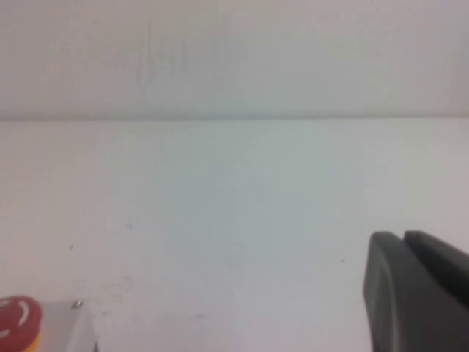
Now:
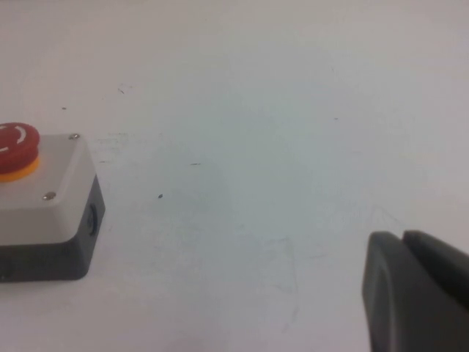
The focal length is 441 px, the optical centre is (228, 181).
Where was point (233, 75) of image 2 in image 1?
[236, 208]
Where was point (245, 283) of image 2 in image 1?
out of view
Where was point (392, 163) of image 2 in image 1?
hidden
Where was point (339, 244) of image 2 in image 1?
out of view
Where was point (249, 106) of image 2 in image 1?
[253, 244]
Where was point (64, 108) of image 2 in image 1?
[68, 249]
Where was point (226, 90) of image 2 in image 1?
[230, 225]
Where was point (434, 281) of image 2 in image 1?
on the gripper
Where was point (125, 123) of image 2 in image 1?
[129, 265]
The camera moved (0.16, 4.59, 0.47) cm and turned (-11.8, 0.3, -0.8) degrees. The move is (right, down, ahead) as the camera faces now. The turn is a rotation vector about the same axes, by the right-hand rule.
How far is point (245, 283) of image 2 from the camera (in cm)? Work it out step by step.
Same point in image 1: out of view, so can't triangulate
Depth by eye ≈ 27.5 cm
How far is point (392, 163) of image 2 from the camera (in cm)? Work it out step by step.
Same point in image 1: hidden, so can't triangulate
Depth by eye ≈ 36.3 cm
